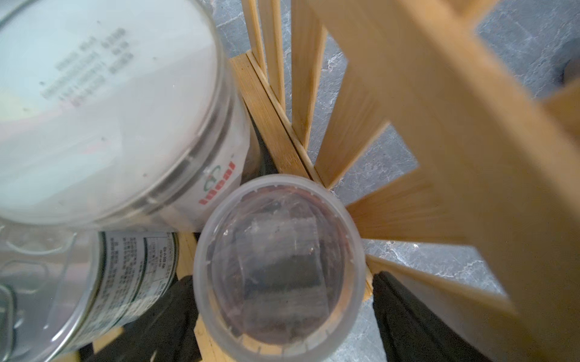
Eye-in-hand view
Q1. Determine whether pixel [438, 250] or pixel [498, 48] is closer to the camera.
1: pixel [498, 48]
2: pixel [438, 250]
A1. 2

Q2. What depth does the camera see pixel [490, 23] at?
1: 4 inches
2: 9 inches
A2. 2

Q3. which of pixel [137, 262] and pixel [98, 254] does the camera see from farther away
1: pixel [137, 262]
2: pixel [98, 254]
A3. 1

Q4. What depth does the camera see pixel [196, 17] at?
1: 1 inch
2: 3 inches
3: 6 inches
A4. 2

Q5. Determine the distance from pixel [196, 17] to pixel [137, 262].
1: 1 inch
2: 5 inches
3: 2 inches
4: 3 inches
A5. 2

